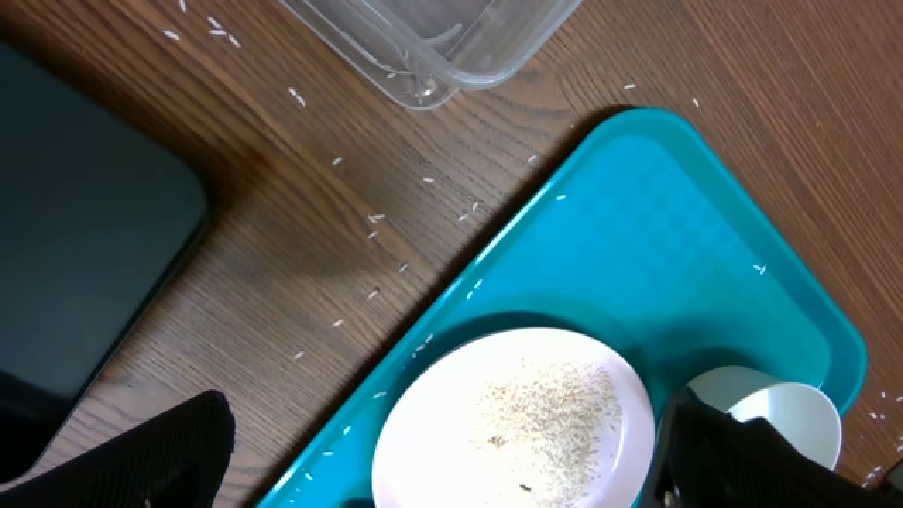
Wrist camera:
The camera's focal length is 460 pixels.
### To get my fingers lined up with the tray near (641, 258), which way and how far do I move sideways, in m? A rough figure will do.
right 0.12 m

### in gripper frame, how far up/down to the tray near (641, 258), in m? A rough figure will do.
down 0.06 m

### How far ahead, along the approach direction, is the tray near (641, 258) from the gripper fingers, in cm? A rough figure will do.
about 19 cm

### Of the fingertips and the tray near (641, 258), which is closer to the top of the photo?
the tray near (641, 258)

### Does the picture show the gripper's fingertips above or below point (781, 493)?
above

